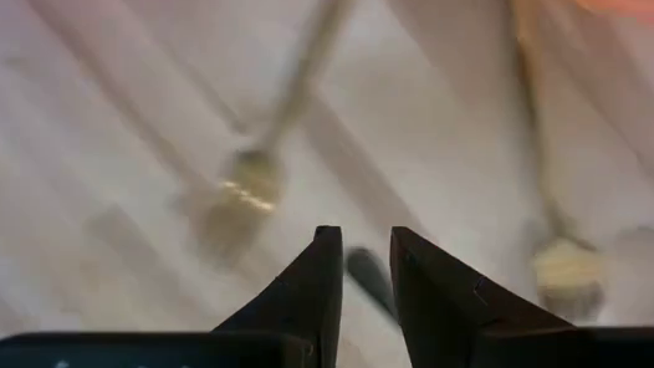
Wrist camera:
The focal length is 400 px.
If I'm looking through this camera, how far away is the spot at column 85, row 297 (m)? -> I'd estimate 0.258m.
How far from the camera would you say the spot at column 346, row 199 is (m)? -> Maybe 0.190m.
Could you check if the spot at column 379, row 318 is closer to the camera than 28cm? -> Yep.
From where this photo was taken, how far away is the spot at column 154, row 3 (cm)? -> Close to 18.2cm.
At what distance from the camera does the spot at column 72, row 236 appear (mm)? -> The spot at column 72, row 236 sits about 243mm away.
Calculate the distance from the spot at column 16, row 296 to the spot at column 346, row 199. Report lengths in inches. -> About 9.5in apart.
